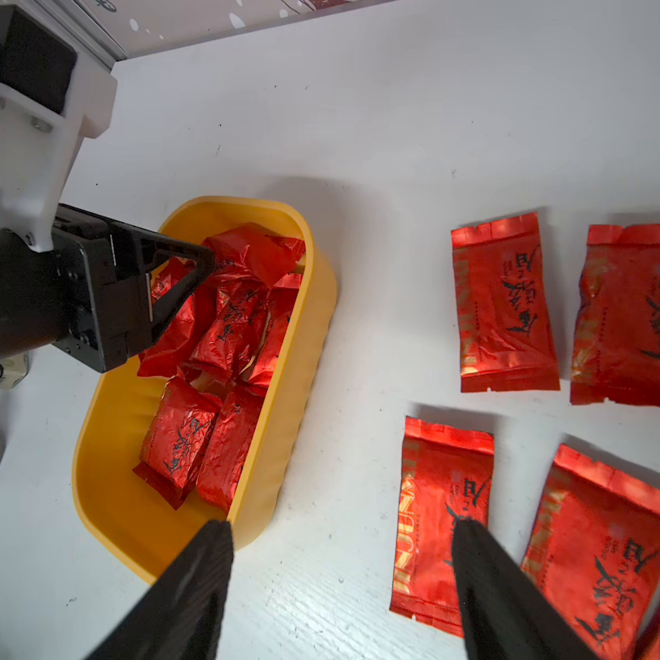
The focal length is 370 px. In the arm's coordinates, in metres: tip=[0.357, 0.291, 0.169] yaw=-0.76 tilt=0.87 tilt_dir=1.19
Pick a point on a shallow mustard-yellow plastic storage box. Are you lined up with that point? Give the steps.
Shallow mustard-yellow plastic storage box: at (125, 512)
Spot straight below the gripper: (437, 495)
Error right in the image ≈ -0.218 m
Error up in the image ≈ -0.017 m
Image right, in the arm's axes = (cos(yaw), sin(yaw)) = (cos(-0.76), sin(-0.76)) = (0.725, -0.689)
Image up, in the arm's axes = (-sin(yaw), cos(yaw)) = (0.689, 0.725)
Move = error right · image right + error up · image up = -0.218 · (0.725, -0.689) + (-0.017) · (0.689, 0.725) = (-0.170, 0.138) m
Target = tip + move = (0.357, 0.291) + (-0.170, 0.138) = (0.187, 0.429) m
Distance to move = √((-0.170)² + 0.138²) = 0.219 m
Lined up (within 0.02 m)? 0.219 ≥ 0.02, so no
